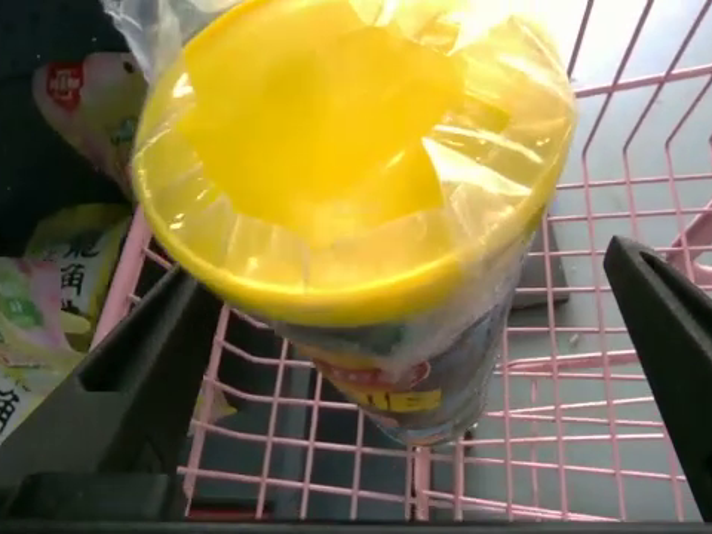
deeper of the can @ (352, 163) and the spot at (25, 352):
the spot at (25, 352)
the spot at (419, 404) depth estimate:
131 millimetres
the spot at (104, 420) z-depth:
72 millimetres
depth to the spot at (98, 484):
64 millimetres
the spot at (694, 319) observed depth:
92 millimetres
